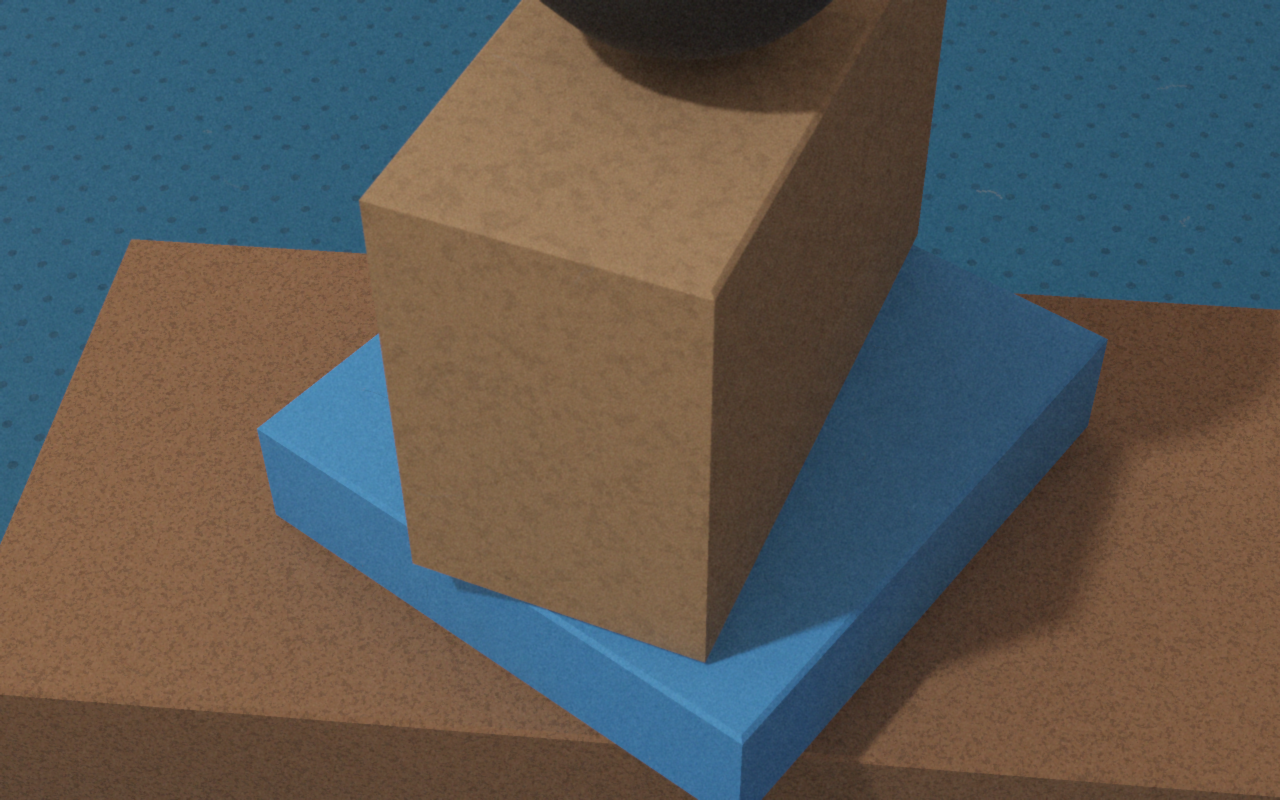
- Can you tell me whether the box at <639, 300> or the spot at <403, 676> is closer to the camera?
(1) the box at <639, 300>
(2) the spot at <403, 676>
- 1
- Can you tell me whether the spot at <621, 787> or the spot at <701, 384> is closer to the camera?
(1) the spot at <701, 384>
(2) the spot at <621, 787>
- 1
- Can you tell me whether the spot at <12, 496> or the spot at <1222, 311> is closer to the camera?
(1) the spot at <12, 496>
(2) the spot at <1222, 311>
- 2
